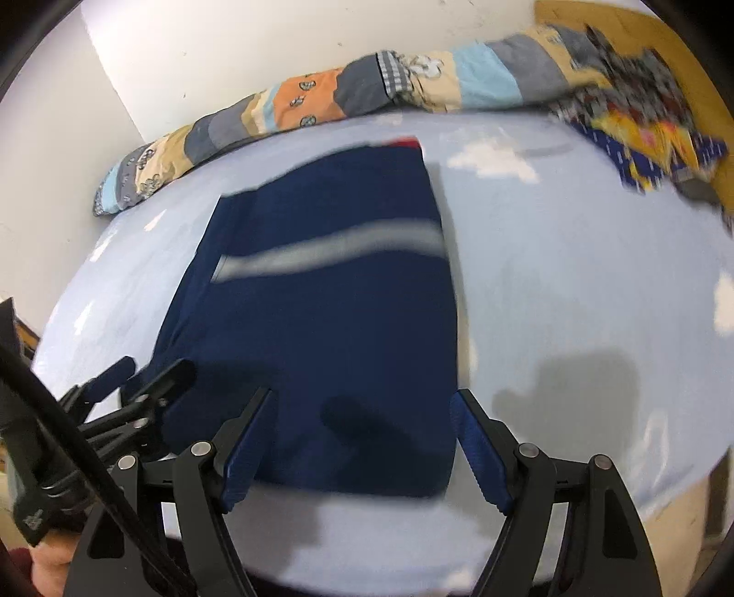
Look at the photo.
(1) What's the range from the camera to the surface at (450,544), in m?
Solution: 0.130
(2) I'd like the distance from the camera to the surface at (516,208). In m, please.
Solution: 0.261
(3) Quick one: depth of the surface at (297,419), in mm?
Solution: 160
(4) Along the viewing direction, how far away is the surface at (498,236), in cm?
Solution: 24.5
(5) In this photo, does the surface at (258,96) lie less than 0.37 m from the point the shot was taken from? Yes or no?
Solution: No.
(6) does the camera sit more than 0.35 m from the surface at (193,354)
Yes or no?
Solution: No.
